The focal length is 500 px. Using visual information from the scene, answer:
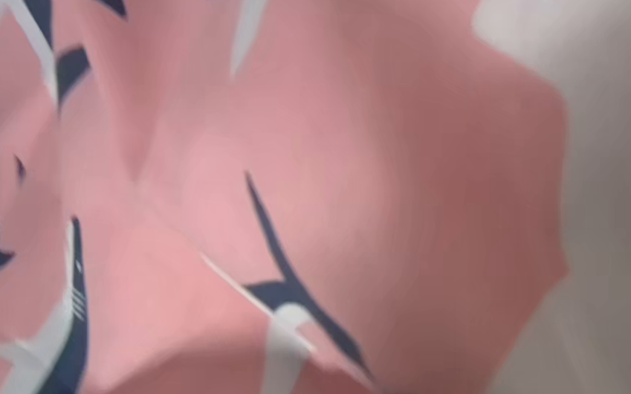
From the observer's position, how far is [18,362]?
0.227 meters

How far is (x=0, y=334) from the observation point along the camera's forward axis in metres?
0.243

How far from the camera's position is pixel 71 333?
19.0cm

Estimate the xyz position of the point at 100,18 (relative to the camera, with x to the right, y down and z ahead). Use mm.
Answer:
(-51, -42, 151)

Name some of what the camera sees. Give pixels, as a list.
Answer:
- shorts (371, 124)

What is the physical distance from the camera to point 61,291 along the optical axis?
196mm

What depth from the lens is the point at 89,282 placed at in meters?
0.174

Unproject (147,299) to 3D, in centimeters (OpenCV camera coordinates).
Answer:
(-4.4, 2.7, 15.9)

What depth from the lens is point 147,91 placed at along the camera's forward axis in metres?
0.140

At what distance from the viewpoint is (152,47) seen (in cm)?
14.0

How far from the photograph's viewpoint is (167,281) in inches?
6.03
